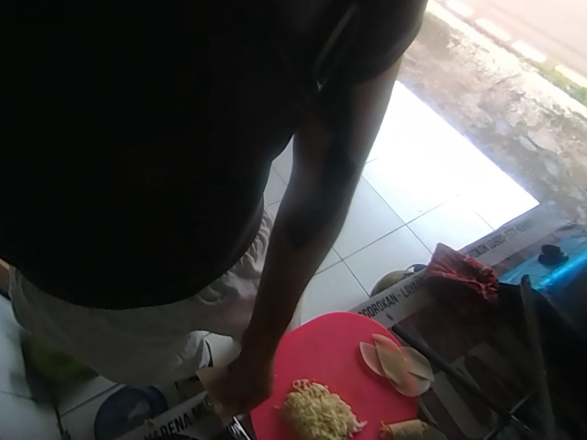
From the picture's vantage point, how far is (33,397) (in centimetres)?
100.9

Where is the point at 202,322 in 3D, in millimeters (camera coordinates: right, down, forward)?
(-142, 158, 526)

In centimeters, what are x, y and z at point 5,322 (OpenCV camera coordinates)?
(-85.3, 30.4, 99.0)

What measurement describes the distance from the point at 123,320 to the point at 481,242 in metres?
0.805

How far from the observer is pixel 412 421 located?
57.2 cm

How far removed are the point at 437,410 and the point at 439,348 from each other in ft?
0.350

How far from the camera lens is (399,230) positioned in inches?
70.51

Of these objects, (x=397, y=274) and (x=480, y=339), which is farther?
(x=397, y=274)

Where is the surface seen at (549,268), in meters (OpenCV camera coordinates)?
(0.535, 0.100, 0.734)

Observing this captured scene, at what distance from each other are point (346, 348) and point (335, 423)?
13.0 cm

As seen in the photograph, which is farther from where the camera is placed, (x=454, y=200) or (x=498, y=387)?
(x=454, y=200)

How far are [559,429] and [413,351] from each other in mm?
249

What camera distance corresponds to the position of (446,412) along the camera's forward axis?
1.979 feet

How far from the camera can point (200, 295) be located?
1.492ft

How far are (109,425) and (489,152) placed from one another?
246.7cm

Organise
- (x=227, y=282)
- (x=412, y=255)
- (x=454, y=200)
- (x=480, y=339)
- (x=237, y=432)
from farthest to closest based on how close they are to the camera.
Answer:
(x=454, y=200)
(x=412, y=255)
(x=480, y=339)
(x=237, y=432)
(x=227, y=282)

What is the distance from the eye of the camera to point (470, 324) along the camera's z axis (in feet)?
2.255

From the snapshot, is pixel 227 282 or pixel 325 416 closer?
pixel 227 282

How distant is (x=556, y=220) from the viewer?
913 mm

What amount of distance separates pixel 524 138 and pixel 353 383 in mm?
2533

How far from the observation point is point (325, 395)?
1.921ft

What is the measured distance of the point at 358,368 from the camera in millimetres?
625

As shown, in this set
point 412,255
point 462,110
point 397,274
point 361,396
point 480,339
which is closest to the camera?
point 361,396
